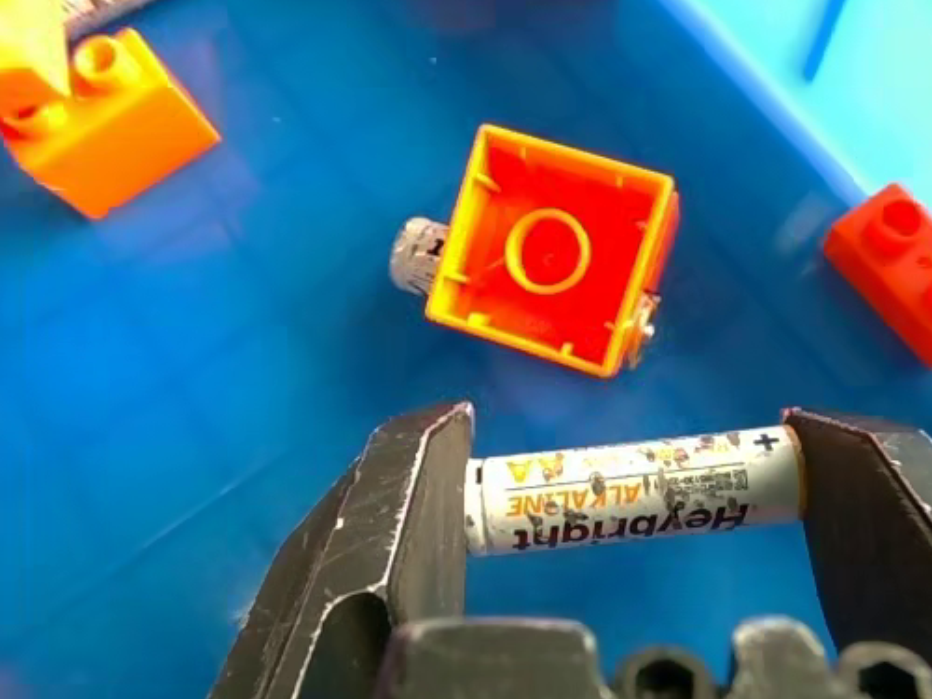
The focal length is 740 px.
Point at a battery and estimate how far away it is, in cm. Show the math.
Position in the image: (632, 491)
Edge pixels: (628, 445), (639, 537)
Size in the image = √((639 − 628)² + (537 − 445)²) = 93 px
Physical size ≈ 1.3 cm
Distance = focal length × physical size ÷ size in the image = 740 × 1.3 ÷ 93 = 10.3 cm
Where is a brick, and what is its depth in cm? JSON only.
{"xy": [548, 250], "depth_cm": 14.1}
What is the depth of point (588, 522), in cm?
10.3
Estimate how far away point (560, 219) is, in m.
0.140
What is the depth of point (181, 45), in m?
0.189
